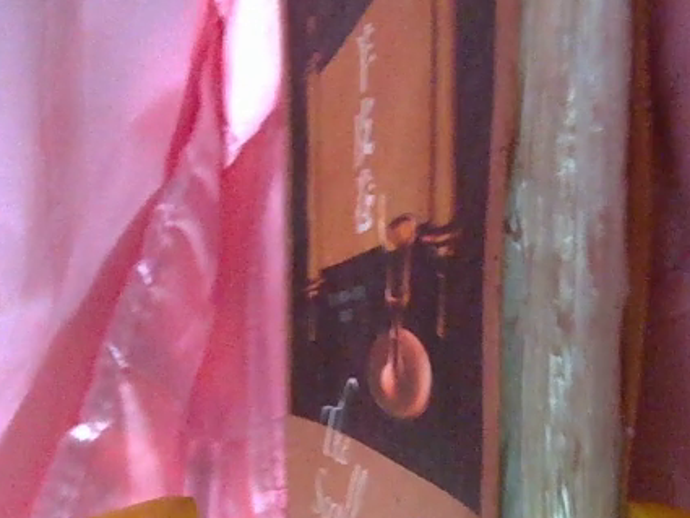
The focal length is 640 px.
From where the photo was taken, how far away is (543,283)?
80 mm

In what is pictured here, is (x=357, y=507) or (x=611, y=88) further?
(x=357, y=507)

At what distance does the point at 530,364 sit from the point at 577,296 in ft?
0.04

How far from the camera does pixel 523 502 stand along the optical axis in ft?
0.27

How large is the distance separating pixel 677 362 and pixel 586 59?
0.04m

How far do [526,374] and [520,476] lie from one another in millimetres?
14

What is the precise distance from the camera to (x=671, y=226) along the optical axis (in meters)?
0.09

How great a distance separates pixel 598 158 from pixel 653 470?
0.05 metres

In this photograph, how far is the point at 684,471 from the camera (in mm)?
85

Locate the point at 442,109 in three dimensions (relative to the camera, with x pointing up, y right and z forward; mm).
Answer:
(23, 15, 97)

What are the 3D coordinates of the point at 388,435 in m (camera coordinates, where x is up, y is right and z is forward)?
(-0.031, 0.008, 0.110)

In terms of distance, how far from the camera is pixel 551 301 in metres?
0.08

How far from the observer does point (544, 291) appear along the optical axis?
3.16 inches

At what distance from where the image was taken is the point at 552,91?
0.262 feet

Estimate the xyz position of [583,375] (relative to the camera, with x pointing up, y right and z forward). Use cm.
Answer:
(-1.5, 3.1, 7.9)

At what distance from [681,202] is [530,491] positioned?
0.04m

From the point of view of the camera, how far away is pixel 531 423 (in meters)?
0.08

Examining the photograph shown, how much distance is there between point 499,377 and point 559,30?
0.04m

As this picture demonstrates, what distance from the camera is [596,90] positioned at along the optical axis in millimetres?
78
